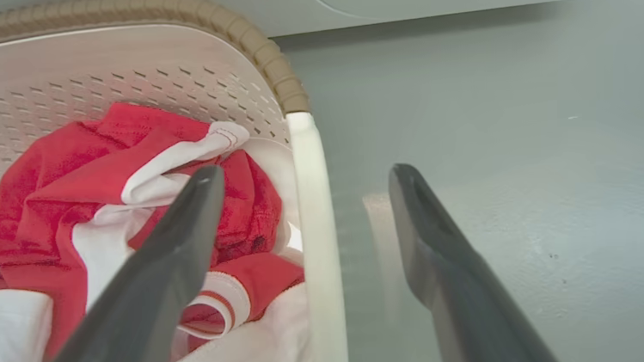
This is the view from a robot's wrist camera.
Q1. From the camera, how far is the spot at pixel [9, 334], in cm?
A1. approx. 19.7 cm

Q2. Please determine whether the spot at pixel [528, 199] is closer to the camera than the spot at pixel [227, 328].
A2. no

Q3. What's the camera's distance to the spot at pixel [338, 85], in cm?
A3. approx. 29.6 cm

Q4. How far off is the spot at pixel [601, 306] from whoever took this picture, in cm?
A4. approx. 24.0 cm

Q5. Tell me the distance between the camera and the spot at pixel [531, 110]. I need it in cm.
A5. approx. 26.5 cm

Q6. Give me the range from the camera to the spot at pixel [604, 294]. I need it in cm.
A6. approx. 24.0 cm

